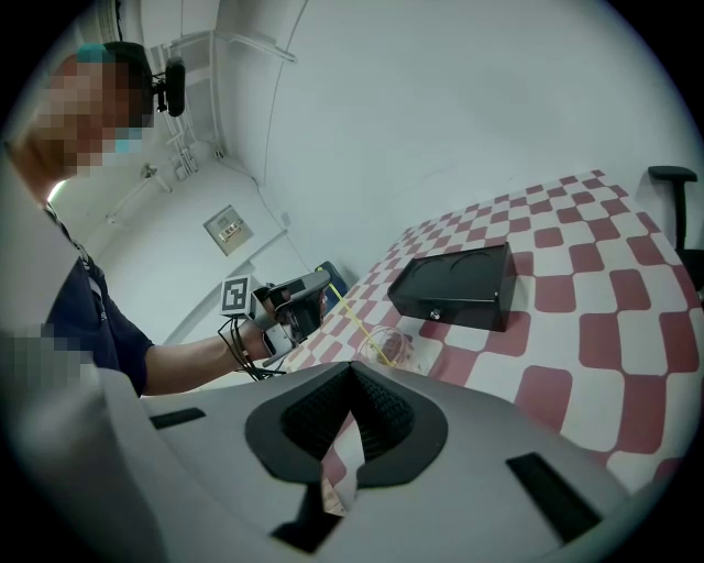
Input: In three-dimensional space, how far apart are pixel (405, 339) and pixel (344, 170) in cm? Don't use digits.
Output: One hundred thirteen centimetres
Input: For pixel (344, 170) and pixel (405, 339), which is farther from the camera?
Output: Pixel (344, 170)
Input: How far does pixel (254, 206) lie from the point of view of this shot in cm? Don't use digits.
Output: Two hundred three centimetres
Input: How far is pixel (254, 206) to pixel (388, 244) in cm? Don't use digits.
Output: One hundred ninety-eight centimetres
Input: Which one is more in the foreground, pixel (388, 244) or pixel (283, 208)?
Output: Pixel (388, 244)
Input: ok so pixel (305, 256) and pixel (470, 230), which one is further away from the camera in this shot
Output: Pixel (305, 256)
